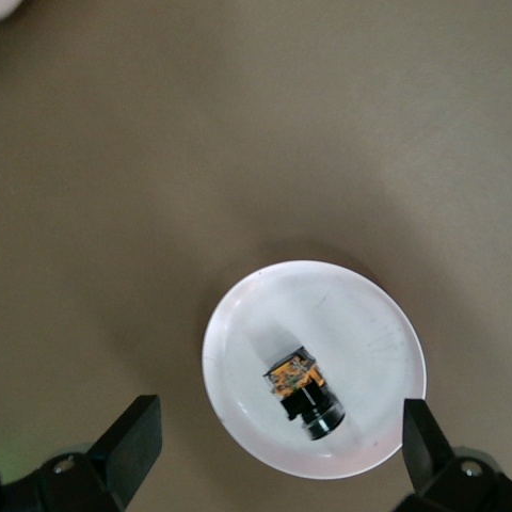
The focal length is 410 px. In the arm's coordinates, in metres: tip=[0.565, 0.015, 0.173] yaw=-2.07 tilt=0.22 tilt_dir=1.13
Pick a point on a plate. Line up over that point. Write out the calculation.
Plate: pixel (365, 320)
Where the gripper would land: (345, 303)
Offset right in the picture ≈ 0.015 m
Offset up in the picture ≈ -0.013 m
Picture right, in the arm's axes = (cos(yaw), sin(yaw)) = (cos(-2.07), sin(-2.07)) = (-0.479, -0.878)
Picture up, in the arm's axes = (-sin(yaw), cos(yaw)) = (0.878, -0.479)
Move = offset right · picture right + offset up · picture up = 0.015 · (-0.479, -0.878) + (-0.013) · (0.878, -0.479) = (-0.019, -0.007) m
New position = tip + move = (0.565, 0.015) + (-0.019, -0.007) = (0.546, 0.008) m
Distance to move = √((-0.019)² + (-0.007)²) = 0.02025 m
Lined up already (within 0.02 m)? 0.02025 ≥ 0.02, so no
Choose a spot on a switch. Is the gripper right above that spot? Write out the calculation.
Switch: pixel (303, 390)
Where the gripper would land: (345, 303)
Offset right in the picture ≈ -0.030 m
Offset up in the picture ≈ -0.064 m
Picture right, in the arm's axes = (cos(yaw), sin(yaw)) = (cos(-2.07), sin(-2.07)) = (-0.479, -0.878)
Picture up, in the arm's axes = (-sin(yaw), cos(yaw)) = (0.878, -0.479)
Move = offset right · picture right + offset up · picture up = -0.030 · (-0.479, -0.878) + (-0.064) · (0.878, -0.479) = (-0.042, 0.057) m
New position = tip + move = (0.565, 0.015) + (-0.042, 0.057) = (0.523, 0.072) m
Distance to move = √((-0.042)² + 0.057²) = 0.071 m
Lined up (within 0.02 m)? 0.071 ≥ 0.02, so no
